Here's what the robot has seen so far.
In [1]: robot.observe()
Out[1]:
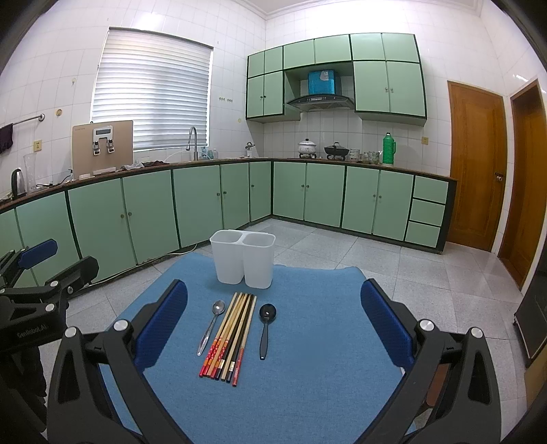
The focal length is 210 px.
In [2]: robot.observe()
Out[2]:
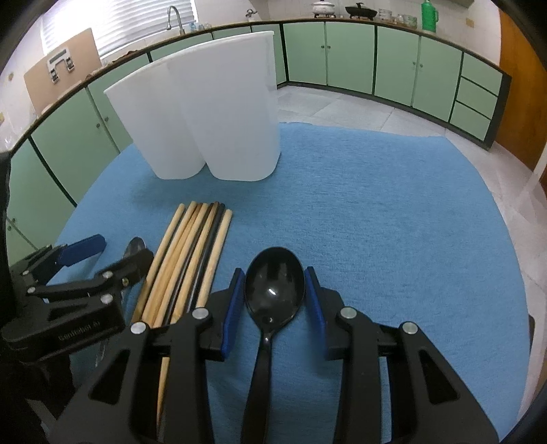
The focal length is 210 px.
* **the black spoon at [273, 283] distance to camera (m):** 0.12
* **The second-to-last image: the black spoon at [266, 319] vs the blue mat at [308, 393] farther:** black spoon
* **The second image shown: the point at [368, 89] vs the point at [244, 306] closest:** point at [244, 306]
